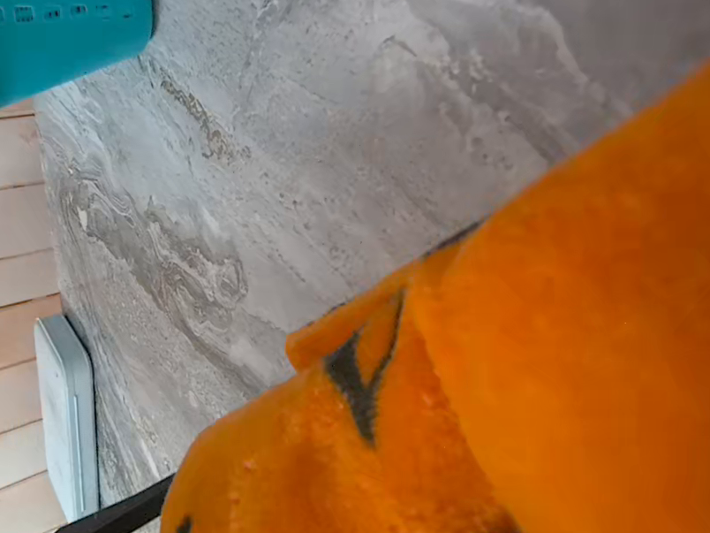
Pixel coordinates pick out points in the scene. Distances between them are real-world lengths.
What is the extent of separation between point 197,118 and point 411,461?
0.22m

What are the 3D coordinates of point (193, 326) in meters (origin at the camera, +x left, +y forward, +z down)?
(0.095, 0.334, 0.033)

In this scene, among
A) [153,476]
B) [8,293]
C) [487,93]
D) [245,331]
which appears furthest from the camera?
[8,293]

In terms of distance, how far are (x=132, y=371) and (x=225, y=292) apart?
187 millimetres

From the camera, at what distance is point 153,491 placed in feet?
0.70

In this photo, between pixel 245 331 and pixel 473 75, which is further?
pixel 245 331

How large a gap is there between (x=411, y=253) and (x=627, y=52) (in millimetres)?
81

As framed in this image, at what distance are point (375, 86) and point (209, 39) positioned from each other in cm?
10.2

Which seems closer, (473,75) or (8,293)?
(473,75)

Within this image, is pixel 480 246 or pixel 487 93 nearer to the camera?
pixel 480 246

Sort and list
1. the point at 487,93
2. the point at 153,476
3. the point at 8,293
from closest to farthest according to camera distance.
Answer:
the point at 487,93 → the point at 153,476 → the point at 8,293

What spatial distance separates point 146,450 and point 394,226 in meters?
0.34

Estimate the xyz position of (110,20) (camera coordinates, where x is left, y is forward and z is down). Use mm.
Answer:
(116, 259, -109)

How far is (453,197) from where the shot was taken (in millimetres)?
184

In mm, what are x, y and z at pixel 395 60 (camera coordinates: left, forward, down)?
(-10, 186, -59)

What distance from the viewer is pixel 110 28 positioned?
260mm

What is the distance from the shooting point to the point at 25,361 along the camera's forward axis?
22.30 inches

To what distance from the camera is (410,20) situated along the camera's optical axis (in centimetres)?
17.9

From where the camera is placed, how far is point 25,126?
501mm

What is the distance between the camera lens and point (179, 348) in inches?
14.06

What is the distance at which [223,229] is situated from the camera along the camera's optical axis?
0.931ft

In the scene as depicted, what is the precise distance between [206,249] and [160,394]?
144 mm

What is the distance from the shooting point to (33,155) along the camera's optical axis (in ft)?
1.69
